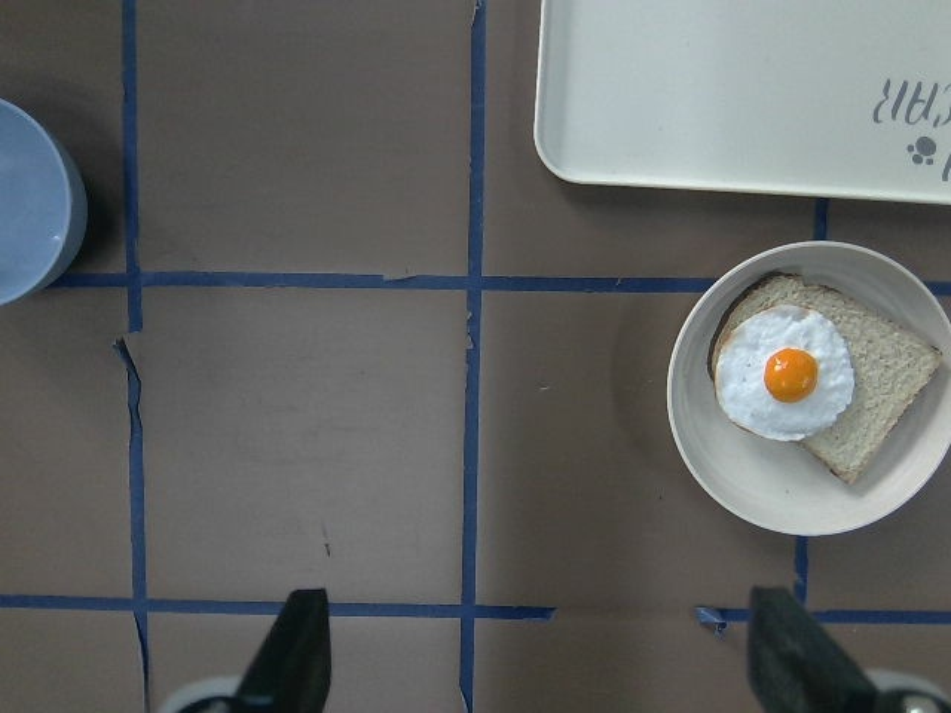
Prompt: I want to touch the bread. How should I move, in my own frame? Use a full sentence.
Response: Using the gripper's own axes, the move from the fingertips to the bread is 26.4 cm right, 2.0 cm up and 30.9 cm forward.

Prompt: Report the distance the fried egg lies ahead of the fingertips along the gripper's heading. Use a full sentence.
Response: Counting only the direction the gripper points, the fried egg is ahead of the jaw tips by 29.6 cm.

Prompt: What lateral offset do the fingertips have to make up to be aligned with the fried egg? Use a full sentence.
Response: The side-to-side move that centers the gripper on the fried egg is 18.5 cm right.

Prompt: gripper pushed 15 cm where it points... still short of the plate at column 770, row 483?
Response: yes

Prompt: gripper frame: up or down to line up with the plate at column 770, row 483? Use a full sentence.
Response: In the tool frame, pointing straight at the plate at column 770, row 483 requires the gripper to move down.

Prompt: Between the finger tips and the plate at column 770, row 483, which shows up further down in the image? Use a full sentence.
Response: The finger tips are further down in the image.

